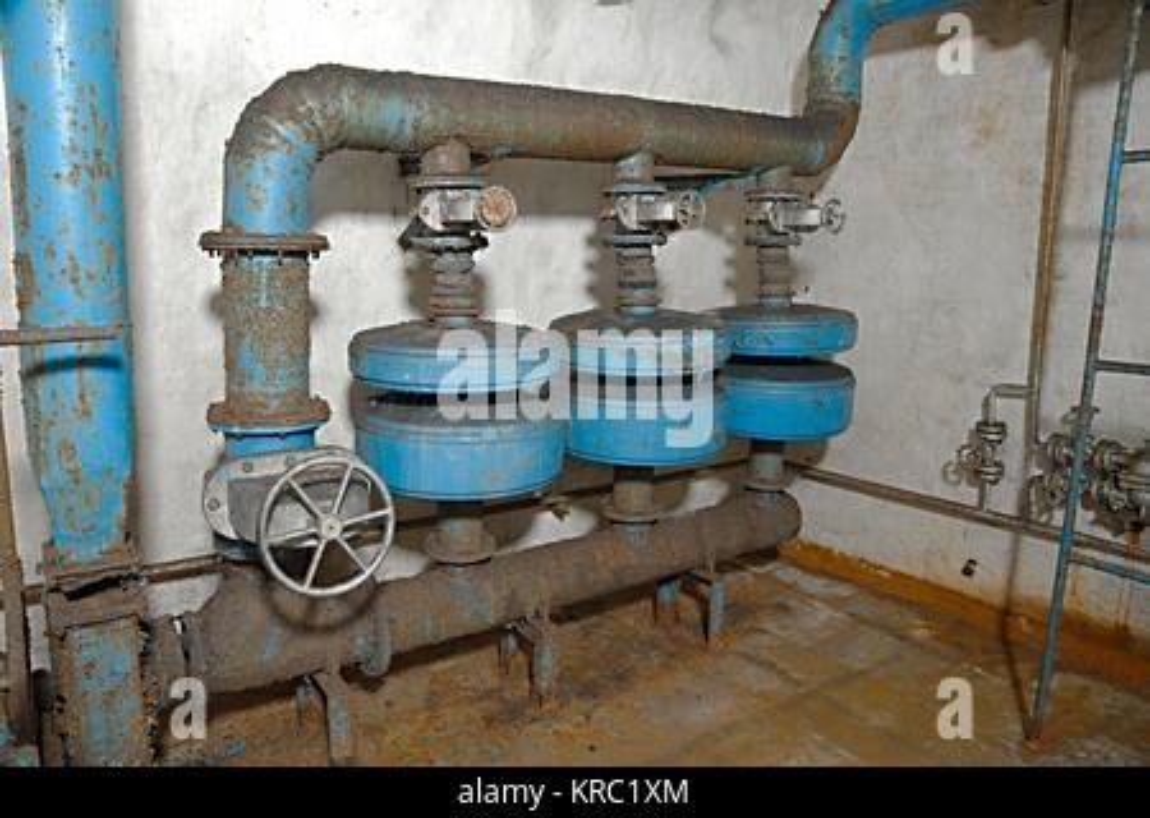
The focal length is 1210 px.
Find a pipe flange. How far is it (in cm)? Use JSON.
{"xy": [264, 244], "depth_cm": 308.1}
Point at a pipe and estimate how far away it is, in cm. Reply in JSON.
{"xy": [448, 596], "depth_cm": 367.1}
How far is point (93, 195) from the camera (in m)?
2.903
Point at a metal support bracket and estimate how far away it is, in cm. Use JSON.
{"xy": [537, 655], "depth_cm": 379.2}
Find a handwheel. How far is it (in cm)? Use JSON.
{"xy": [328, 527], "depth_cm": 293.5}
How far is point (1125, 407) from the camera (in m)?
4.041
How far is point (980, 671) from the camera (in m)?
4.093
